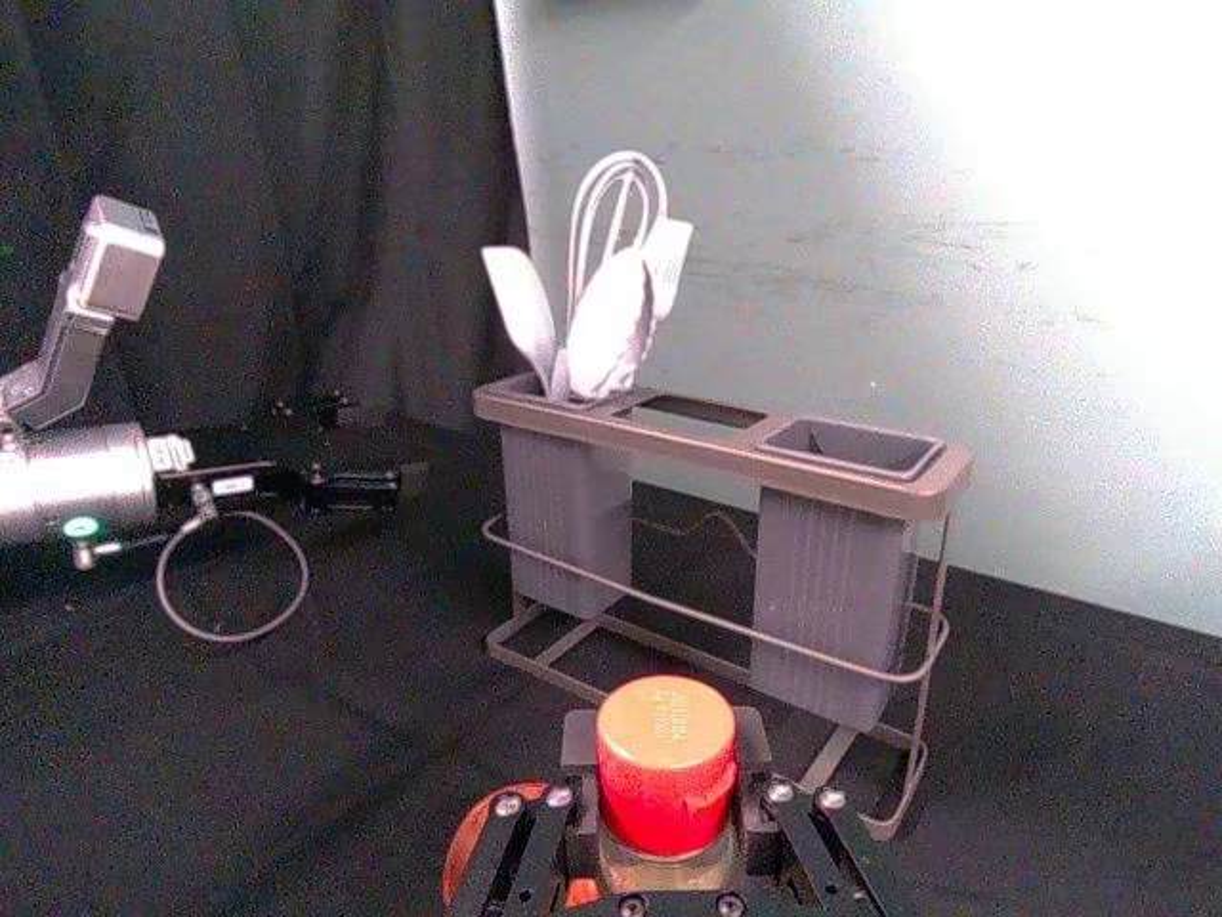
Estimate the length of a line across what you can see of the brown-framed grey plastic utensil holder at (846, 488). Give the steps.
Actual span: about 22.3 cm
Endpoints: (513, 572), (944, 644)
Apparent span = sqrt((944 - 513)^2 + (644 - 572)^2) = 437 px
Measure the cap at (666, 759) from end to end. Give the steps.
Actual span: about 3.2 cm
Endpoints: (666, 677), (666, 854)
Apparent span = 854 - 677 = 177 px
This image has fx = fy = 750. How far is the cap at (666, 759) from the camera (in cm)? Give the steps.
Depth = focal length * actual span / apparent span = 750 * 3.2 / 177 = 13.6 cm
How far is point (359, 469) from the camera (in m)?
0.451
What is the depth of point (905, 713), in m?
0.397
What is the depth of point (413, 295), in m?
0.972
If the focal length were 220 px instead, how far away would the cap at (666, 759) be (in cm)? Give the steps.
Depth = focal length * actual span / apparent span = 220 * 3.2 / 177 = 4.0 cm
